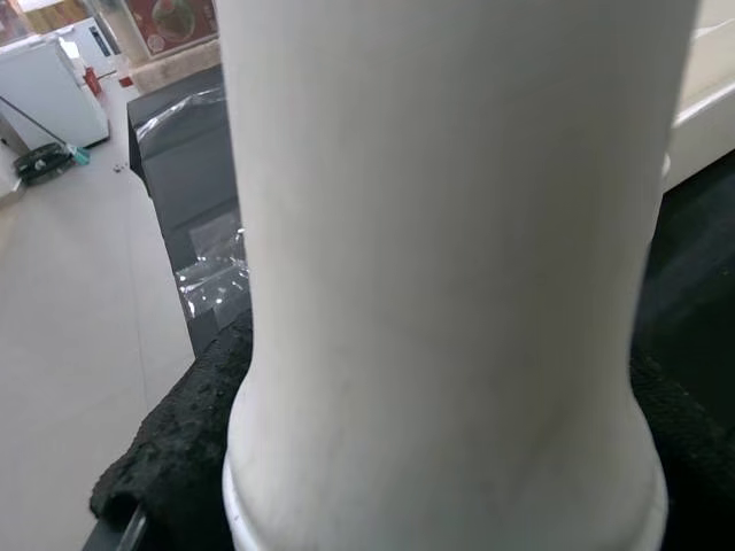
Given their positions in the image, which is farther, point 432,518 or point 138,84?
point 138,84

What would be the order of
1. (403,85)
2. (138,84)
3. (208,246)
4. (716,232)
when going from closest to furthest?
(403,85)
(716,232)
(208,246)
(138,84)

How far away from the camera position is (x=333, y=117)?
0.06 meters

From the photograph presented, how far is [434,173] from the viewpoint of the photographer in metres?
0.05

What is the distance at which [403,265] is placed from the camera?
2.18 inches

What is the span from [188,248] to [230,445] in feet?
0.94

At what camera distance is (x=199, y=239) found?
1.092 feet

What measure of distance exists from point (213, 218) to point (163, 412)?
1.002ft

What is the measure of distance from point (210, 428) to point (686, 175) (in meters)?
0.27

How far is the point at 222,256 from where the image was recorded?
0.30 m

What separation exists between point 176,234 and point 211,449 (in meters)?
0.32

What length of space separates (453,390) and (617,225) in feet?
0.10

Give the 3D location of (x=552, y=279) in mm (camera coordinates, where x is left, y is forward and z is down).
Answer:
(-22, 57, 0)

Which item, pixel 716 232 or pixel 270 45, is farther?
pixel 716 232

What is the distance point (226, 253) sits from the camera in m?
0.30

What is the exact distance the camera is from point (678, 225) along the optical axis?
0.21 metres

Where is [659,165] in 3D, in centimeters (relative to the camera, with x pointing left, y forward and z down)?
(-4.0, 6.4, -1.6)

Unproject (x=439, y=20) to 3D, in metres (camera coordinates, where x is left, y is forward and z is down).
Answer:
(-0.007, 0.050, -0.028)

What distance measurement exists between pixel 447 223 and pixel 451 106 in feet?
0.04

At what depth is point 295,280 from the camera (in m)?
0.06

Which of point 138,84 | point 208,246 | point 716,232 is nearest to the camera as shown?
point 716,232

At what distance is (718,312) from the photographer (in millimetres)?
192

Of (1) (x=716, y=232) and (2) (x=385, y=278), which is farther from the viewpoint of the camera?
(1) (x=716, y=232)
